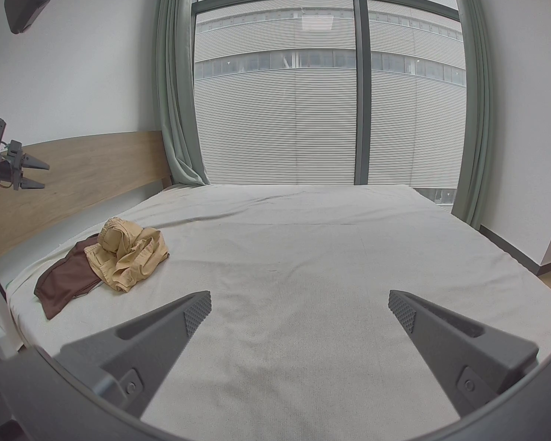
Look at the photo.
Operator: Has point 191,146 got more than 300 cm of space between it and the camera?
Robot: No
Operator: What's the distance to point 143,139 from the camera position?
Robot: ~123.1 cm
Operator: what is distance of point 396,78 to the camera
Robot: ~102.1 cm
Operator: From where this photo was taken, how far away is point 378,274?
Robot: ~47.7 cm
Operator: Is the camera closer to point 387,130 than to point 134,243?
Robot: No
Operator: What's the distance from my viewpoint to point 167,278?
Robot: ~53.5 cm
